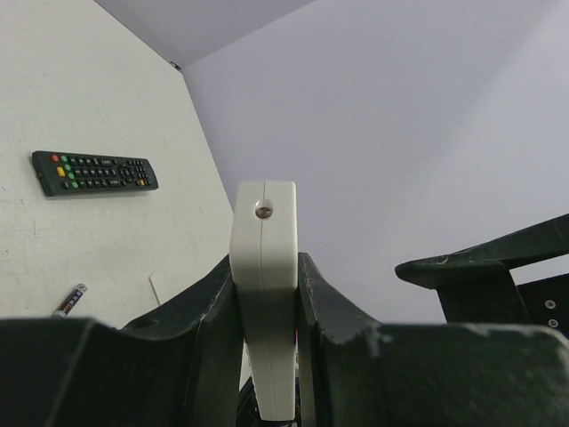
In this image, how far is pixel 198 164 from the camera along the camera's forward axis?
76.3 centimetres

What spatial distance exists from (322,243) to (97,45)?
1.929 ft

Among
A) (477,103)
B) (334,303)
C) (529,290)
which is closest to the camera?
(334,303)

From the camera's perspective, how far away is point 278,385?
0.528 ft

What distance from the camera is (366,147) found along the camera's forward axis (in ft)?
2.682

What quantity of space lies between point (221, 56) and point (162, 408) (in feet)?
3.173

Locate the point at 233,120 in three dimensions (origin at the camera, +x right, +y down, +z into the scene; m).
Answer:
(-0.125, -0.246, 0.889)

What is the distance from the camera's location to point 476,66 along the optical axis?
0.767 meters

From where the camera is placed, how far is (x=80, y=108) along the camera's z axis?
446 millimetres

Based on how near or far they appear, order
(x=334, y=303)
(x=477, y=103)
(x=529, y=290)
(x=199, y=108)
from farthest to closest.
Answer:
(x=199, y=108), (x=477, y=103), (x=529, y=290), (x=334, y=303)

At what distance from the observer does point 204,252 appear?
0.629m

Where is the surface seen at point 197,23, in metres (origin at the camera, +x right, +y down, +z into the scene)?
(-0.192, -0.439, 0.785)

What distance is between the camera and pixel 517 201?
0.749 meters

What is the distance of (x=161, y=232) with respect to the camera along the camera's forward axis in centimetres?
51.8

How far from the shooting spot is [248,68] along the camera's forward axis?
2.896ft

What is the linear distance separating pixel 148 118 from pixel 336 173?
43.0cm

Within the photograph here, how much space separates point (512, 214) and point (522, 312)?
641 mm

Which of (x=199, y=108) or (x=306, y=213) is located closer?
(x=306, y=213)

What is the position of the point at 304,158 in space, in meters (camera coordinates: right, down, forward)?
(0.053, -0.142, 0.850)

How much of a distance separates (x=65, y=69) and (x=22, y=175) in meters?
0.197

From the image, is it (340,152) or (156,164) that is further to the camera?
(340,152)

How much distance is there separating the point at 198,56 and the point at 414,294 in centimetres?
79.6

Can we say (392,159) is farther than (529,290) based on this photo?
Yes
